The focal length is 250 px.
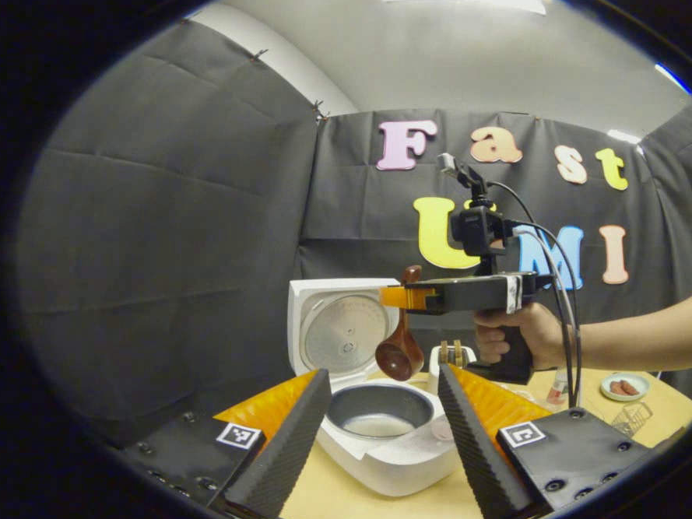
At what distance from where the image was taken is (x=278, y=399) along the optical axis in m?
0.107

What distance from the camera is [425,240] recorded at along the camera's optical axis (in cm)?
100.5

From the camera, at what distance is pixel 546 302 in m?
0.779

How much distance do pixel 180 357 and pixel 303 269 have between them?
71.1cm

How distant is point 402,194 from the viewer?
1063 millimetres

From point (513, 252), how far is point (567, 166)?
632 mm

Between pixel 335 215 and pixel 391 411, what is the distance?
93.4 centimetres

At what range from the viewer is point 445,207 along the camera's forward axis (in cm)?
98.9

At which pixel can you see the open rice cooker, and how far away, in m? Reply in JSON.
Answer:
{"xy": [381, 431], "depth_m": 0.436}

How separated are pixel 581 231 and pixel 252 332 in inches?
59.71

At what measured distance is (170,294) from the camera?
62.4cm

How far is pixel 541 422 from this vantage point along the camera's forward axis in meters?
0.051

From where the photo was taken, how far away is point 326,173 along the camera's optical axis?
3.910 ft

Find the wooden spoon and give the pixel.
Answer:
(399, 352)

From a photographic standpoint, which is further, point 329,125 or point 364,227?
point 329,125

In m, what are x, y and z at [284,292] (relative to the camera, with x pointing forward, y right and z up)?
(1.062, -0.273, -0.165)

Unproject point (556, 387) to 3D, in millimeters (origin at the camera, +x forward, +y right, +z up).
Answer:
(407, 561, -411)

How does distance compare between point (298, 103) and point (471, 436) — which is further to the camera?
point (298, 103)

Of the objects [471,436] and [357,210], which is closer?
[471,436]
